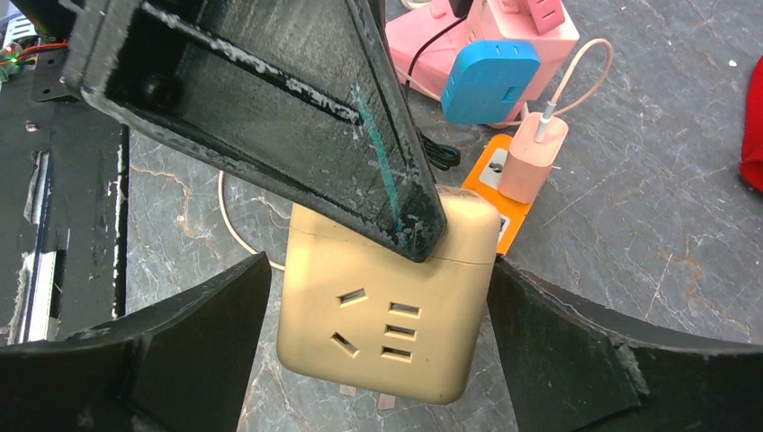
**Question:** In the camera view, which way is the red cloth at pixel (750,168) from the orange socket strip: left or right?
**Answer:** Right

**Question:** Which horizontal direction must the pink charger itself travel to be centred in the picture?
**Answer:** Left

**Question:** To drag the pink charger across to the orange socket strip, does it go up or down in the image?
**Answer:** Down

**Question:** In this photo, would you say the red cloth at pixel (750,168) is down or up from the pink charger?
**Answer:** Down

